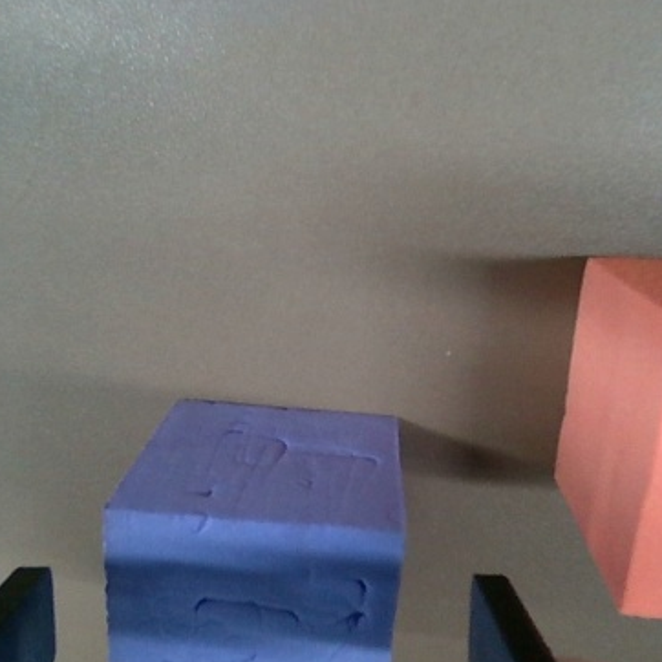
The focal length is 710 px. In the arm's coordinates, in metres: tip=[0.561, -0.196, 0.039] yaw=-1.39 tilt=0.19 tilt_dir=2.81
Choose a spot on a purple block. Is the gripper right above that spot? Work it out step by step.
Purple block: at (258, 576)
Spot straight below the gripper: (263, 608)
Offset right in the picture ≈ 0.002 m
Offset up in the picture ≈ 0.018 m
Picture right, in the arm's axes = (cos(yaw), sin(yaw)) = (cos(-1.39), sin(-1.39)) = (0.180, -0.984)
Picture up, in the arm's axes = (-sin(yaw), cos(yaw)) = (0.984, 0.180)
Move = offset right * picture right + offset up * picture up = 0.002 * (0.180, -0.984) + 0.018 * (0.984, 0.180) = (0.018, 0.001) m
Target = tip + move = (0.561, -0.196) + (0.018, 0.001) = (0.579, -0.195) m
Distance to move = sqrt(0.018^2 + 0.001^2) = 0.018 m
Lined up (within 0.02 m)? 0.018 < 0.02, so yes
